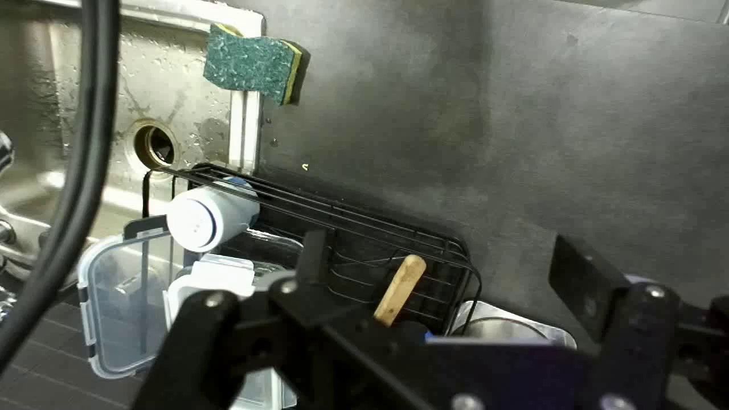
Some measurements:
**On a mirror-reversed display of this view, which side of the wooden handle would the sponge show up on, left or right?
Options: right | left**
right

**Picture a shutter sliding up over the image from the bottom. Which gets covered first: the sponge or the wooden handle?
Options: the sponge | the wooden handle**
the wooden handle

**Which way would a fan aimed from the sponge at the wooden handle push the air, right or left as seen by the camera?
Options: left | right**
right

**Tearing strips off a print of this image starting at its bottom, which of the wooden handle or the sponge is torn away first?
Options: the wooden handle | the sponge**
the wooden handle

